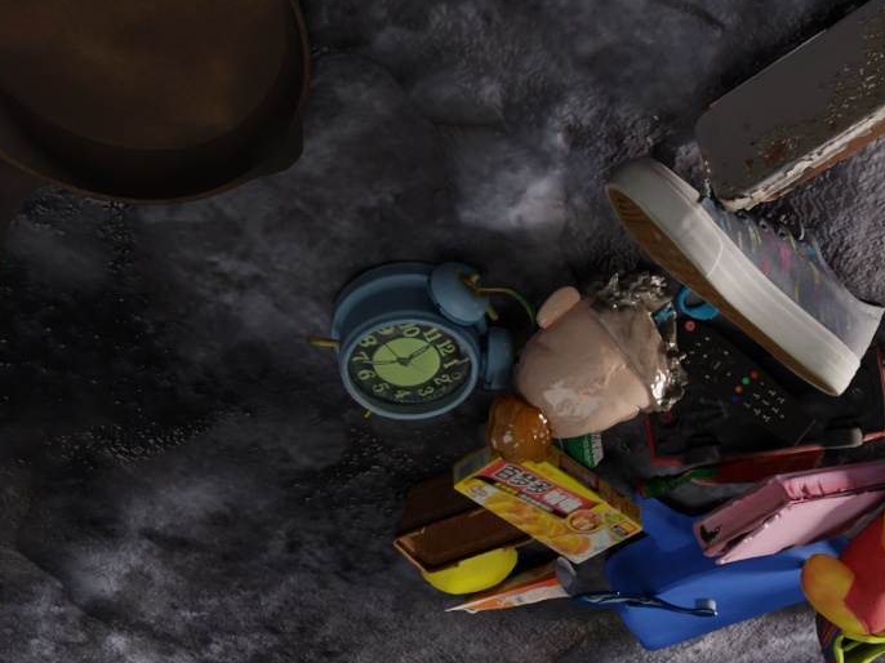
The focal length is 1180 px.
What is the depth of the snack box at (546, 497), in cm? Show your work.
Edge pixels: (476, 450), (623, 541)
Actual size ≈ 14.0 cm
Size in the image = √((623 - 476)² + (541 - 450)²) = 173 px
Distance = focal length × actual size / size in the image = 1180 × 14.0 / 173 = 95.5 cm
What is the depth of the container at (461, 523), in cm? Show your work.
Edge pixels: (432, 477), (517, 546)
Actual size ≈ 9.7 cm
Size in the image = √((517 - 432)² + (546 - 477)²) = 109 px
Distance = focal length × actual size / size in the image = 1180 × 9.7 / 109 = 105.0 cm
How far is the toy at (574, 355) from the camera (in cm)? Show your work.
Edge pixels: (487, 437), (679, 356)
Actual size ≈ 15.3 cm
Size in the image = √((679 - 487)² + (437 - 356)²) = 208 px
Distance = focal length × actual size / size in the image = 1180 × 15.3 / 208 = 86.8 cm
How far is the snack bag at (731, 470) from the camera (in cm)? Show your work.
Edge pixels: (639, 486), (822, 458)
Actual size ≈ 15.5 cm
Size in the image = √((822 - 639)² + (486 - 458)²) = 185 px
Distance = focal length × actual size / size in the image = 1180 × 15.5 / 185 = 98.9 cm
